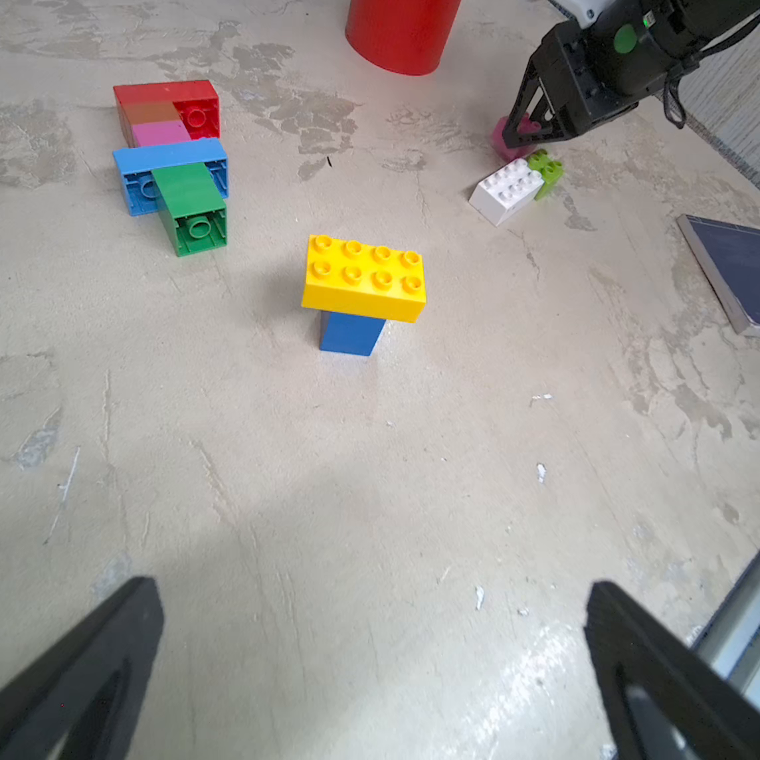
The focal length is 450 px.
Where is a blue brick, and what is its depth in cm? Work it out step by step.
Pixel: (352, 332)
Edge pixels: (321, 330), (378, 338)
Span in the image = sqrt((378 - 321)^2 + (338 - 330)^2) = 58 px
Real span ≈ 3.3 cm
Depth = focal length * real span / span in the image = 450 * 3.3 / 58 = 25.6 cm
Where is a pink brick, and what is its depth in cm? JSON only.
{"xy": [166, 133], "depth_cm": 28.0}
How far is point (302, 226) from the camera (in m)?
0.309
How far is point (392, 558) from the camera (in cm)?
21.8
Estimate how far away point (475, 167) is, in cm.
39.6
